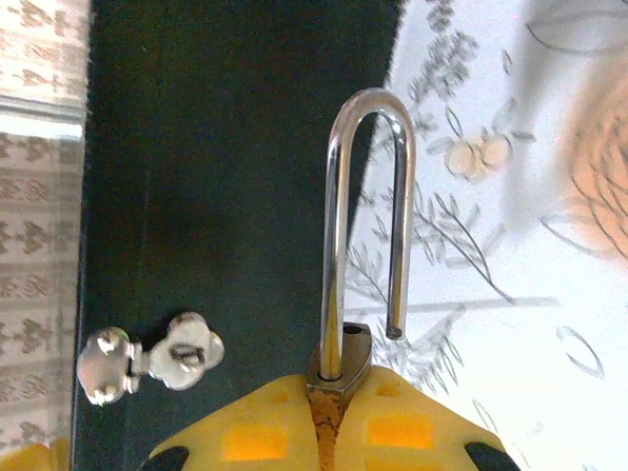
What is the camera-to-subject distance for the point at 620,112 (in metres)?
0.081

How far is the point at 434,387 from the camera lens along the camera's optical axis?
0.383 ft

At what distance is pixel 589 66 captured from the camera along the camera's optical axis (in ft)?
0.280

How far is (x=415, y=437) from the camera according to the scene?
0.227 ft

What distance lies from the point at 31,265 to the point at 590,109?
0.703 m

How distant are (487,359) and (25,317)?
67.1cm

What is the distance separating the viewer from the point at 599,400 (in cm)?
8.3

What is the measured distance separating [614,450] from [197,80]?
0.120m

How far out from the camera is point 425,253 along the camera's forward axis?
121 millimetres

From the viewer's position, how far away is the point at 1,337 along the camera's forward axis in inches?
22.40

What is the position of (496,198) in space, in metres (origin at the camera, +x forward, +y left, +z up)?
(0.102, -0.046, 0.009)

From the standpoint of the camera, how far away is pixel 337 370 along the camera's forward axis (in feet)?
0.271

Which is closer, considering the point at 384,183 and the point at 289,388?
the point at 289,388

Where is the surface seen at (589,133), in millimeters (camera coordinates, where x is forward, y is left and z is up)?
(85, -58, 22)

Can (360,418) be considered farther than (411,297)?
No

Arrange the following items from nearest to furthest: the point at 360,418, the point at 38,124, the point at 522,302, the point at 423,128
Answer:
the point at 360,418 → the point at 522,302 → the point at 423,128 → the point at 38,124

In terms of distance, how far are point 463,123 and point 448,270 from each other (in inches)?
1.58

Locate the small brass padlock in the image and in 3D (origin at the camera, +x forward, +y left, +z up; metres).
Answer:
[344, 359], at (0.089, -0.007, -0.027)

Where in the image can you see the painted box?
(223,146)
